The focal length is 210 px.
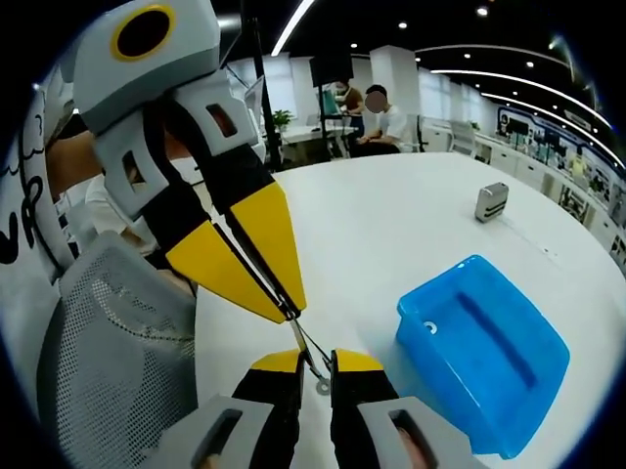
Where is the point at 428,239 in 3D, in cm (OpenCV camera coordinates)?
(18.0, -1.1, 29.6)

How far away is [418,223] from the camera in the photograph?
0.336m

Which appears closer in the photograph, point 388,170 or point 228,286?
point 228,286

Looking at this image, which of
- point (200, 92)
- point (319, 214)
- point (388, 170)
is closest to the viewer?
point (200, 92)

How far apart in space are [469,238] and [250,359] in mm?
367

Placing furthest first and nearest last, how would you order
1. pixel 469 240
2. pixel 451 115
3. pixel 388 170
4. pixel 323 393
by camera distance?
pixel 451 115 > pixel 388 170 > pixel 469 240 > pixel 323 393

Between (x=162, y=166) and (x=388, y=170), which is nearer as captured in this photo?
(x=162, y=166)

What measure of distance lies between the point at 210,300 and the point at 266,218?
23.0cm

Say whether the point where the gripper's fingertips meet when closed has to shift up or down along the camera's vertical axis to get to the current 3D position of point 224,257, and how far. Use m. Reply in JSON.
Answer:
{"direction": "up", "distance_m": 0.058}

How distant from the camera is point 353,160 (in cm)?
68.8

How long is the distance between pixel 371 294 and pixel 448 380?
13.9 cm

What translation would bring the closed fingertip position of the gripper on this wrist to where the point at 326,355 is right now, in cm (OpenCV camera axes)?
(0.5, 4.1, 4.9)

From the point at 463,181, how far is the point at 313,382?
64.4cm

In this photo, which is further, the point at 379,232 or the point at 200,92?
the point at 379,232

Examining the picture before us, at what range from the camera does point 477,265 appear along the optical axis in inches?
6.68

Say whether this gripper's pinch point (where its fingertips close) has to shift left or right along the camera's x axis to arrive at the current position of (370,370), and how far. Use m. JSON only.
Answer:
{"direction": "right", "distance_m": 0.019}

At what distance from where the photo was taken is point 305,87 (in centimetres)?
332.4

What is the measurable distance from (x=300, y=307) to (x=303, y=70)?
475.5cm

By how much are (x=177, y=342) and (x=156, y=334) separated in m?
0.034

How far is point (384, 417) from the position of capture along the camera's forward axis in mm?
45

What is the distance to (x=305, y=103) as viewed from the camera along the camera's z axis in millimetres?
3517

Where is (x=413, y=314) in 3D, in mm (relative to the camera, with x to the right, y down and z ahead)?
(74, 52, 139)

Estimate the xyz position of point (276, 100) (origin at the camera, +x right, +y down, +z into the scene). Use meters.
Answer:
(-0.822, -2.991, 3.377)

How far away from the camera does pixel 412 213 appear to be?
36.5 centimetres

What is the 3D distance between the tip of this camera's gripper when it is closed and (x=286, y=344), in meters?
0.083

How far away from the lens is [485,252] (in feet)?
0.824

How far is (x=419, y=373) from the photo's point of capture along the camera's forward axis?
0.141 m
